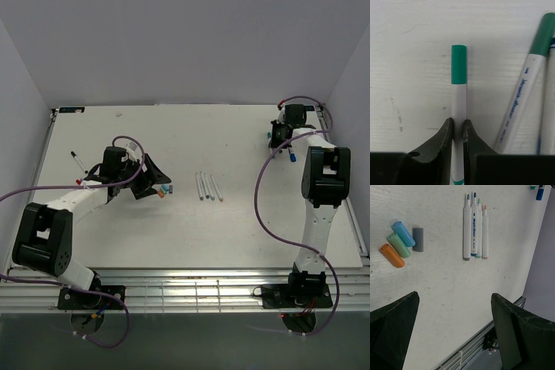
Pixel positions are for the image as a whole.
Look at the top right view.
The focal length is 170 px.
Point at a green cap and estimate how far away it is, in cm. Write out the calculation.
Pixel: (459, 64)
Endpoints: (459, 45), (459, 84)
Apparent size = 84 − 45 = 39 px
Actual size ≈ 3.0 cm
Distance = focal length × actual size / apparent size = 170 × 3.0 / 39 = 13.1 cm
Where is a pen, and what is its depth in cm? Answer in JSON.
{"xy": [458, 99], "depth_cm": 13.7}
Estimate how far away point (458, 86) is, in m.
0.135
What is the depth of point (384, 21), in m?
0.141
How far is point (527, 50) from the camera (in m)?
0.133
